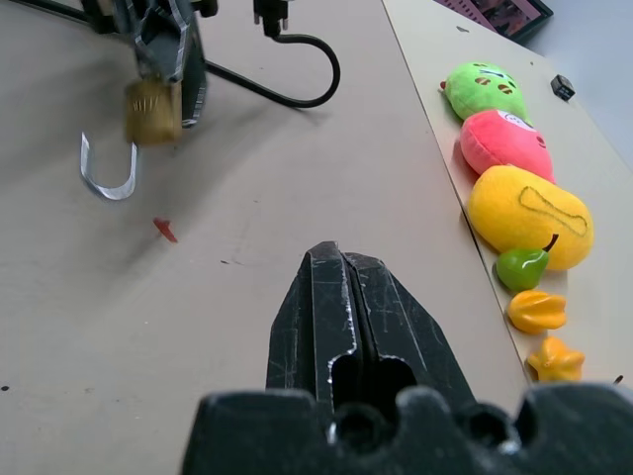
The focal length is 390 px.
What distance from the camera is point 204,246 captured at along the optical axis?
195 mm

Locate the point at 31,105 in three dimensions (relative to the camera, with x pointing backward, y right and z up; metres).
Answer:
(-0.196, -0.142, 0.066)

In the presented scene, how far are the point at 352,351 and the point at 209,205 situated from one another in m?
0.165

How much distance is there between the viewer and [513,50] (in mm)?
679

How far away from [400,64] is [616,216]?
305mm

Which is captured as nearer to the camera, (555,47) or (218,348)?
(218,348)

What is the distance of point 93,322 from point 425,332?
13.7 cm

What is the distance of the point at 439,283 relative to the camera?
0.256 m

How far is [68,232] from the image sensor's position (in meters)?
0.169

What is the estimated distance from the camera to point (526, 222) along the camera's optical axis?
0.899 ft

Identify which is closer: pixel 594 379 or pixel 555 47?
pixel 594 379

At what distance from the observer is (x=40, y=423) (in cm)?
12.8

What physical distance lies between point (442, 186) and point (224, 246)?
0.199 meters

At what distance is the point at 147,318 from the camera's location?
163 millimetres

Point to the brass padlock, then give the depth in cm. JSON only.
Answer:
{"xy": [152, 109], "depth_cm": 14.0}

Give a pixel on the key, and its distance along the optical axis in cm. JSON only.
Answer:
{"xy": [165, 230], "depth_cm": 19.1}

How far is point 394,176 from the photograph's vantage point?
0.300 m

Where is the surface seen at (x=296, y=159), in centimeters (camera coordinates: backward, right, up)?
(-26.3, -1.1, 5.1)

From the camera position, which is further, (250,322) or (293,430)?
(250,322)
